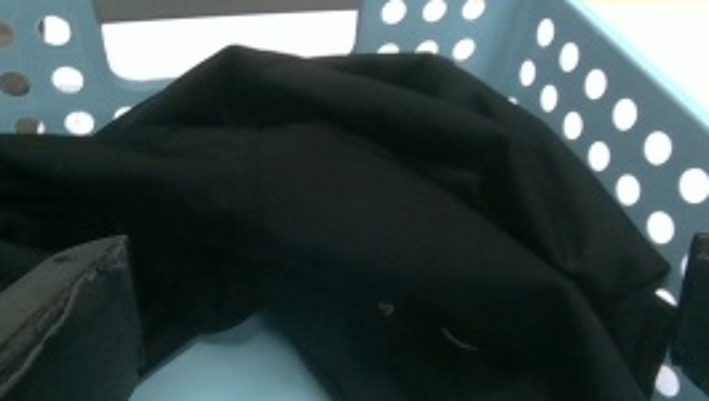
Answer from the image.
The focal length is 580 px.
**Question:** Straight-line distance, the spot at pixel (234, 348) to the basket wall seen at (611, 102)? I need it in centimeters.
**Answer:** 13.4cm

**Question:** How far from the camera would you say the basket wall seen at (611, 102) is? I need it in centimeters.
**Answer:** 17.1cm

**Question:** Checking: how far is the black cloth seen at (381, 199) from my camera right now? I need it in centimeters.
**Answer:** 15.5cm

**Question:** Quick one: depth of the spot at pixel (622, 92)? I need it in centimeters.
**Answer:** 16.8cm

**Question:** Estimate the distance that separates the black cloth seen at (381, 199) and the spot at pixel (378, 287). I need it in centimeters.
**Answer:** 2.3cm

